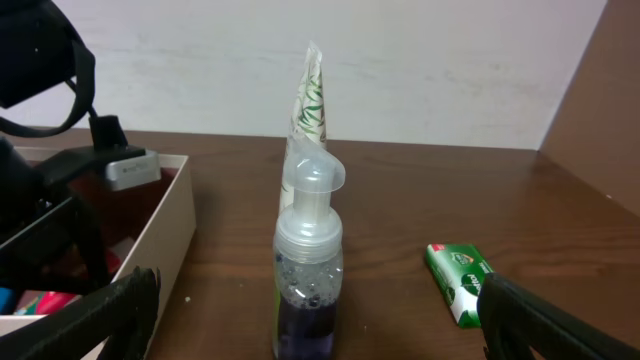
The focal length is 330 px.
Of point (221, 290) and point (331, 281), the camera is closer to point (331, 281).
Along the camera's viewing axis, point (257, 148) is 56.5 centimeters out.
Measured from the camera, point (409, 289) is 32.4 centimeters away.
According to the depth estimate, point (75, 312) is 6.7 centimeters from the camera.
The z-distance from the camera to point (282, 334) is 21.3 centimeters.
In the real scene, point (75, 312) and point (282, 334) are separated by 16.7 centimeters, point to point.
